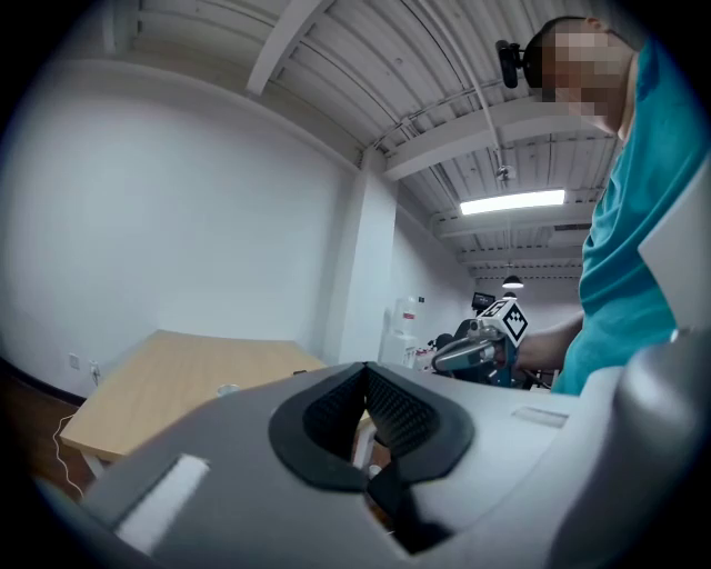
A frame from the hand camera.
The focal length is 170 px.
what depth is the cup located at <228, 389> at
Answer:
37.3 cm
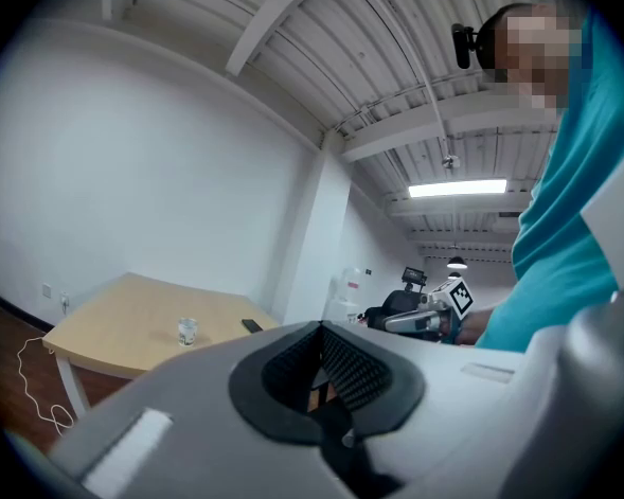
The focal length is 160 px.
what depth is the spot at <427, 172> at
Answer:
204.5 cm
